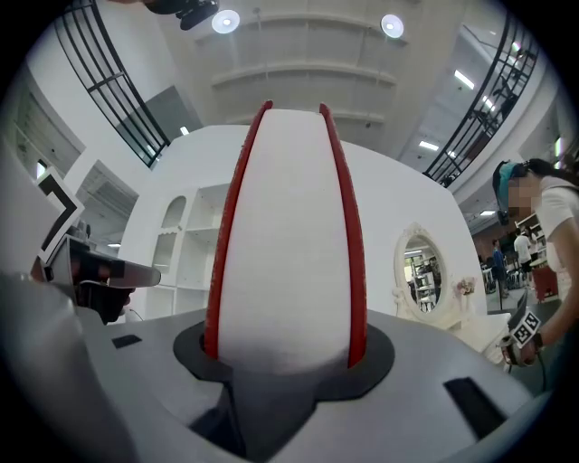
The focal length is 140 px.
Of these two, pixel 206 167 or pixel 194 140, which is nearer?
pixel 206 167

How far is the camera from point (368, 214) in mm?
936

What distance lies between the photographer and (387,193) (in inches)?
40.04

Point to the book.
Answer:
(285,236)

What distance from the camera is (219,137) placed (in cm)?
154.9

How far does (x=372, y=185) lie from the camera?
1058 millimetres

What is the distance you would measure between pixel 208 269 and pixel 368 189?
1.38 m

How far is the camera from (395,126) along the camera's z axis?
2.95 meters

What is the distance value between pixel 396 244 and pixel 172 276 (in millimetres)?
1405

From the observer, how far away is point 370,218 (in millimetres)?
924

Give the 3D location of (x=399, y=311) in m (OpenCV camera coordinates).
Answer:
(0.686, 0.500, 0.639)

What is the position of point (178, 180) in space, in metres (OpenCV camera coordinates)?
(-1.232, -0.568, 1.231)

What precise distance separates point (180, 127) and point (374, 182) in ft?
12.97

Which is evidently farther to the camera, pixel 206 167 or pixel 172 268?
pixel 206 167

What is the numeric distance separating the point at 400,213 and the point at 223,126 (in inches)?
101.16

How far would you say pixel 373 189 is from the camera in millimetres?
1040

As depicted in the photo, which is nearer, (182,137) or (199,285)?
(199,285)

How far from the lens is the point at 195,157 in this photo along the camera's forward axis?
4.521 ft
